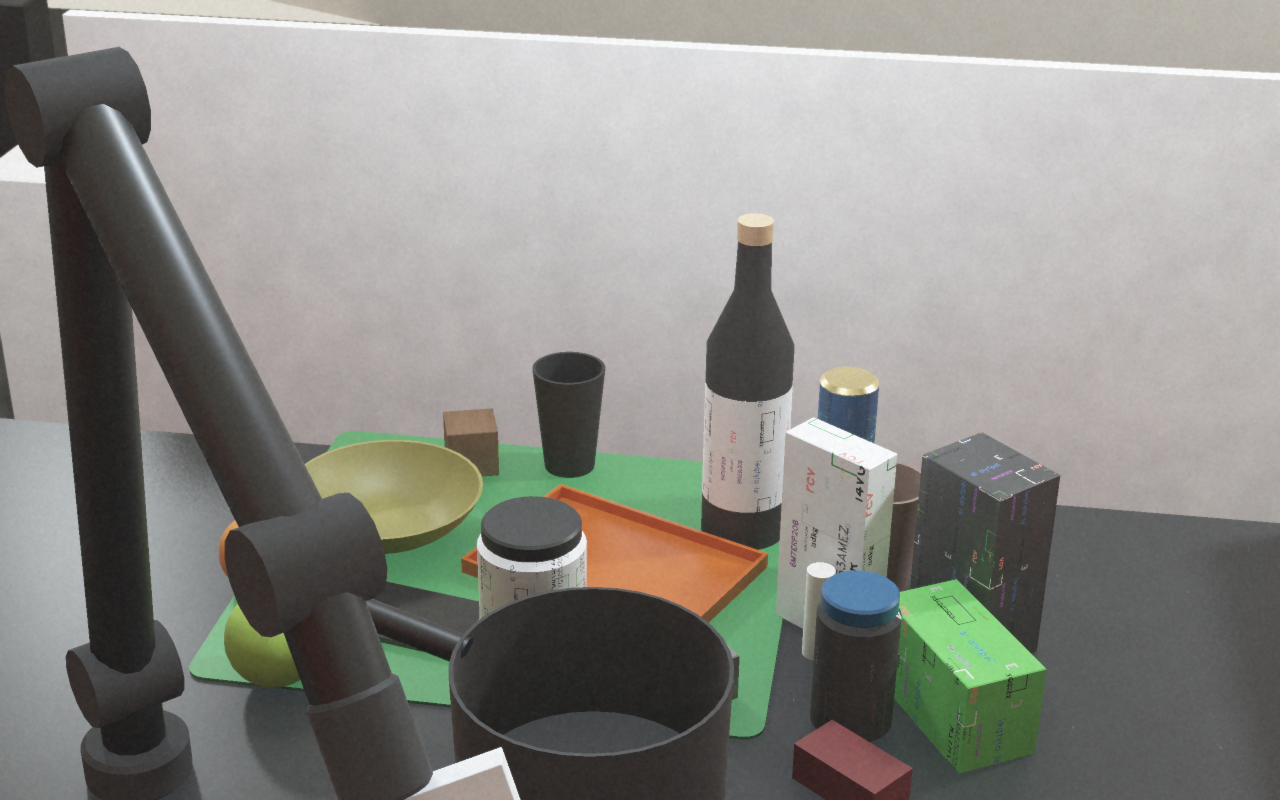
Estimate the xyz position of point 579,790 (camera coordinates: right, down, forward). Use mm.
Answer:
(-40, 258, 1213)

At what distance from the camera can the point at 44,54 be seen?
386.7 cm

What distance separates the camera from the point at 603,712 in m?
1.421

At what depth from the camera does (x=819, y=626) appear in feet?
4.490

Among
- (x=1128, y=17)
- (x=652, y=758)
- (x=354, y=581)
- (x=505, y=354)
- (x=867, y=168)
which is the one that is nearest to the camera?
(x=354, y=581)

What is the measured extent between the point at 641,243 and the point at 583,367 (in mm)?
288

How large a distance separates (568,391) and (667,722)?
396 millimetres

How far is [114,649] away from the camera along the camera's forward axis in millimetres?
1276

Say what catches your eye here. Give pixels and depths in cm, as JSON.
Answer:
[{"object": "cup", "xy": [569, 410], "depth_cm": 170.6}, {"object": "block", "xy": [474, 438], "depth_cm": 172.8}]

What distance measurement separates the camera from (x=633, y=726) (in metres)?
1.405

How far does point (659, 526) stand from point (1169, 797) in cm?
51.5

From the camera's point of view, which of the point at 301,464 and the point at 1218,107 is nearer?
the point at 301,464

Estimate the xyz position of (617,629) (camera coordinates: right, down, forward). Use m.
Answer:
(-0.017, 0.173, 1.387)

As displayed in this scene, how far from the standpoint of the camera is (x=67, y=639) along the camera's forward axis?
1510mm

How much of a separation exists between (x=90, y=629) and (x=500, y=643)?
11.47 inches

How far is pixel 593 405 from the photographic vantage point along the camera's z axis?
1715mm

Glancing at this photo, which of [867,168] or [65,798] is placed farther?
[867,168]

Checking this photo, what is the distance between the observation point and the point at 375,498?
1701mm
